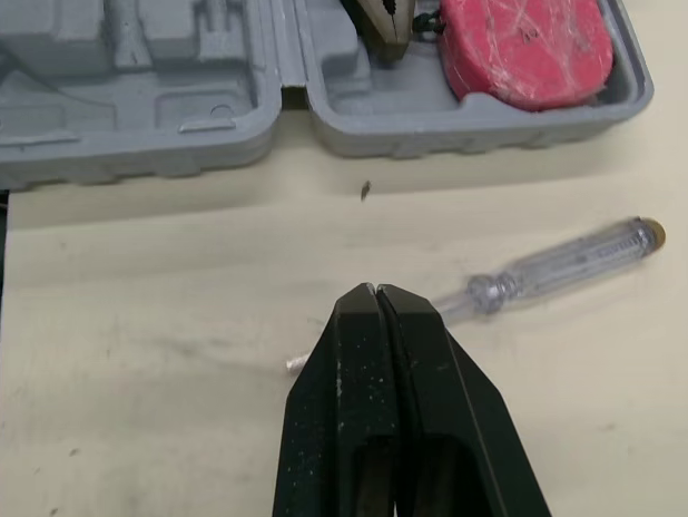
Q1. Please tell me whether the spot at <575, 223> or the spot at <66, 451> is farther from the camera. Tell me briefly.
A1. Farther: the spot at <575, 223>

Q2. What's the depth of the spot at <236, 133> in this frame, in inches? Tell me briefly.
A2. Approximately 4.8 inches.

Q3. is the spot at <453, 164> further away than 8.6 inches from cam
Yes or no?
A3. no

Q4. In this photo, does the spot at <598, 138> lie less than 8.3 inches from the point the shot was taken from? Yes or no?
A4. yes

